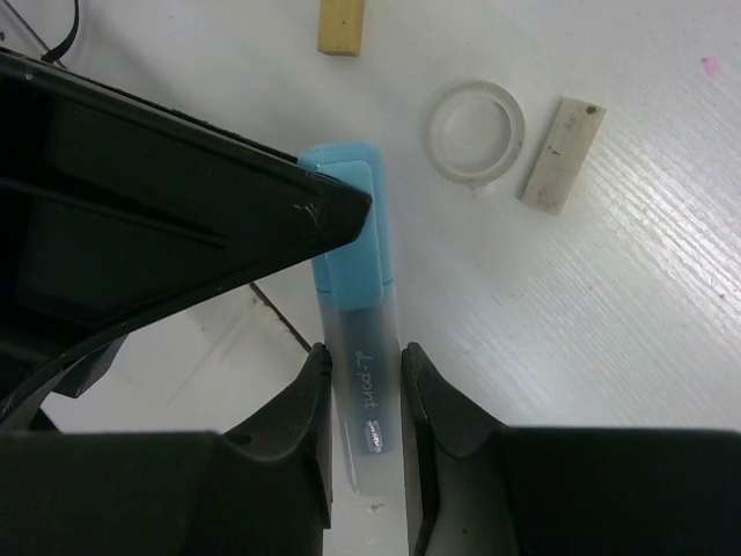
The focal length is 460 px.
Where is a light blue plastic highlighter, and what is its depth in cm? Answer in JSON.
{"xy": [353, 275], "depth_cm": 12.3}
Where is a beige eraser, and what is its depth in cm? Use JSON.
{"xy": [340, 16], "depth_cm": 24.3}
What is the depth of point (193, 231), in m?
0.11
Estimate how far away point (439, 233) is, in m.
0.26
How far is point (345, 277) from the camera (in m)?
0.12
